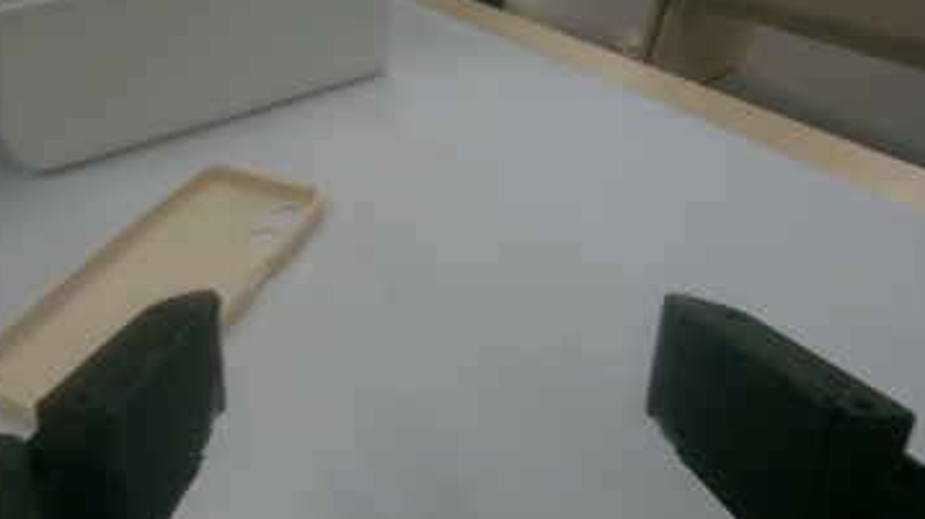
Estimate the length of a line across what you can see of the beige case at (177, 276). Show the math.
Actual size ~ 17.1 cm
Edges: (9, 412), (294, 184)
Size in the image = sqrt((294 - 9)**2 + (412 - 184)**2) = 365 px
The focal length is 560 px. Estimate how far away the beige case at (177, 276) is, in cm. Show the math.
Distance = focal length * actual size / size in the image = 560 * 17.1 / 365 = 26.2 cm
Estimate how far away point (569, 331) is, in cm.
24.2
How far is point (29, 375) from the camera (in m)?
0.229
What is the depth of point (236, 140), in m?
0.362
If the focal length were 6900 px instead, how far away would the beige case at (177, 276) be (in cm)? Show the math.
Distance = focal length * actual size / size in the image = 6900 * 17.1 / 365 = 323.3 cm
